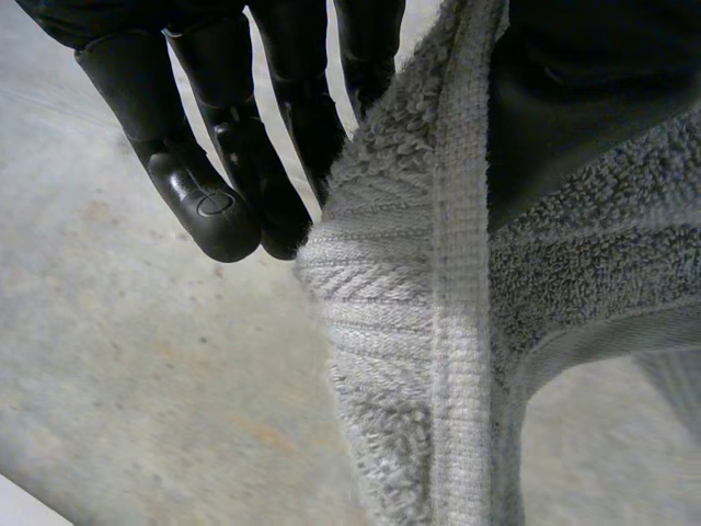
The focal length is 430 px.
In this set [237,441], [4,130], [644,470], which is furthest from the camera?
[4,130]

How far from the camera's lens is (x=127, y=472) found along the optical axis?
594mm

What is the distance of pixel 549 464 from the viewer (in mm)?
510

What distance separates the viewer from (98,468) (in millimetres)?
602

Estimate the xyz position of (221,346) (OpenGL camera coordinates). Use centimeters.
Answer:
(-18.6, -11.5, -61.7)

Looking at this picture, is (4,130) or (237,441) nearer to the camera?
(237,441)

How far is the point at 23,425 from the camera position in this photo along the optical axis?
63.7 centimetres

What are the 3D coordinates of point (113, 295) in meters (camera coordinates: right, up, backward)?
(-0.371, -0.045, -0.666)

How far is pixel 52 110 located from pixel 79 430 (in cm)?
56.6

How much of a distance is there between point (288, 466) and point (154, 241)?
396mm

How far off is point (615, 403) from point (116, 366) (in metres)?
0.679

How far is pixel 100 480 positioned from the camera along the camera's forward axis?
0.597 meters

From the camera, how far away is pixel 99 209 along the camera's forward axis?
70.9 centimetres

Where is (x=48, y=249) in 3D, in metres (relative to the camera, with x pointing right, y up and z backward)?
(-0.501, 0.029, -0.705)

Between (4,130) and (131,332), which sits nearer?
(131,332)

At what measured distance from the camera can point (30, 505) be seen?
0.599 meters

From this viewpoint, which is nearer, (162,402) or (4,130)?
(162,402)

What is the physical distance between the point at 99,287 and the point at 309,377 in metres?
0.371

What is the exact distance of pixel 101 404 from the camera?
625 millimetres

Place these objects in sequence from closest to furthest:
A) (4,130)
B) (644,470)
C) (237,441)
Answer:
(644,470) → (237,441) → (4,130)

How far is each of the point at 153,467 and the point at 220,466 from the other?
0.099 meters

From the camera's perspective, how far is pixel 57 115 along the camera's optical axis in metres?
0.770

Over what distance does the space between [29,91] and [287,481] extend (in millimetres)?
830
